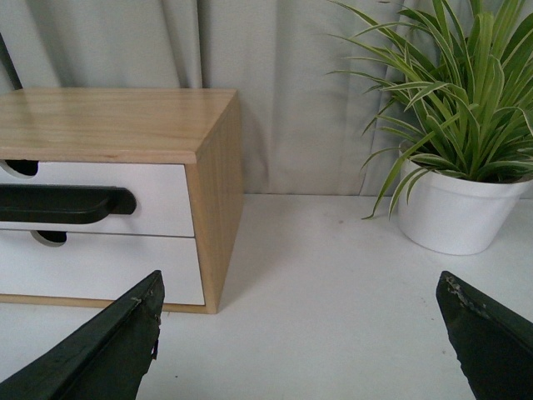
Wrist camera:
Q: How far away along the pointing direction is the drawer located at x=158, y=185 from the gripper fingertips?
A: 19.5 cm
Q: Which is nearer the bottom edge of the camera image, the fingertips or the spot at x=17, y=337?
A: the spot at x=17, y=337
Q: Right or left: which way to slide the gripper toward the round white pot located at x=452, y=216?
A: right
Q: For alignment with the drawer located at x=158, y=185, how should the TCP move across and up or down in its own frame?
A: left: 10.8 cm, down: 6.8 cm
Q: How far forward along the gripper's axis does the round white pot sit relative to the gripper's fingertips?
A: 31.2 cm
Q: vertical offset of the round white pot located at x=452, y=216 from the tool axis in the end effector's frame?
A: down: 17.4 cm
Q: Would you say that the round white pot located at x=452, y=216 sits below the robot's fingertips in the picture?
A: no
